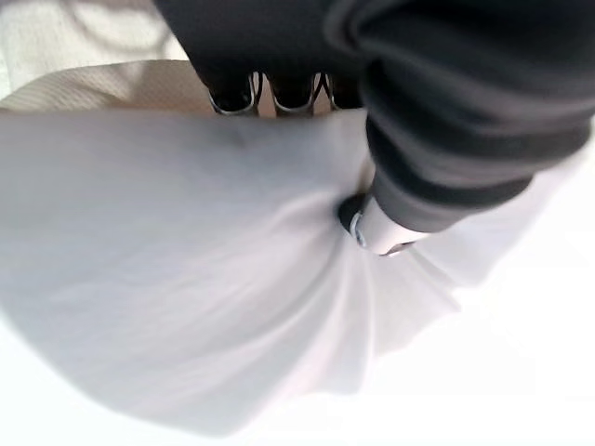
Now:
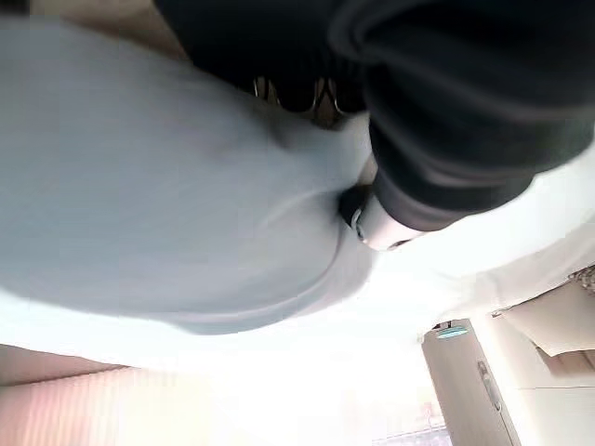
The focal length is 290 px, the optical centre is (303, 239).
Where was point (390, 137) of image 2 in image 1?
on the gripper
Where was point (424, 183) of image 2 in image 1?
on the gripper
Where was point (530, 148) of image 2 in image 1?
on the gripper
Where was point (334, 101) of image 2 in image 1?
moved
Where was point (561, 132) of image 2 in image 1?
on the gripper
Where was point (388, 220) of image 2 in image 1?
moved
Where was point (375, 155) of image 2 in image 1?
on the gripper
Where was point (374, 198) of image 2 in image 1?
on the gripper
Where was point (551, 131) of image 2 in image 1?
on the gripper
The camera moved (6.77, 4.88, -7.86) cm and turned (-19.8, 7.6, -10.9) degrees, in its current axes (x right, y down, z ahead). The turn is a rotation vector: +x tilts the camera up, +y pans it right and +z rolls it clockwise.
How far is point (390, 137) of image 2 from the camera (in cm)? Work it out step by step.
Match in image 1: it moves with the camera, so can't triangulate
Estimated depth ≈ 7.8 cm
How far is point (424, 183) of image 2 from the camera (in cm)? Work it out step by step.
Match in image 1: it moves with the camera, so can't triangulate
Estimated depth ≈ 8.6 cm
